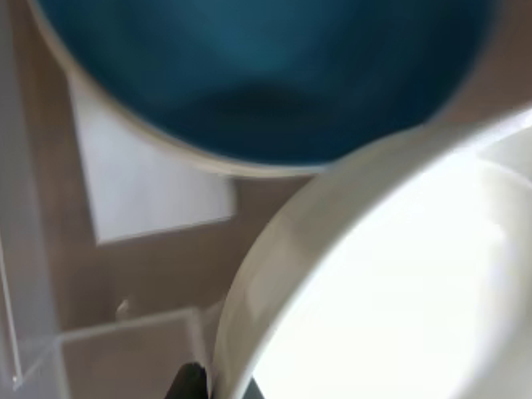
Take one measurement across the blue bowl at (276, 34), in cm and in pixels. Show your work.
True size: about 18.3 cm
Opposite edges: (61, 41), (481, 41)
Size in pixels = 481 - 61 = 420 px
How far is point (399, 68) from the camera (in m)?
0.25
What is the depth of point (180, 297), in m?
0.27
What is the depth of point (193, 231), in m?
0.27
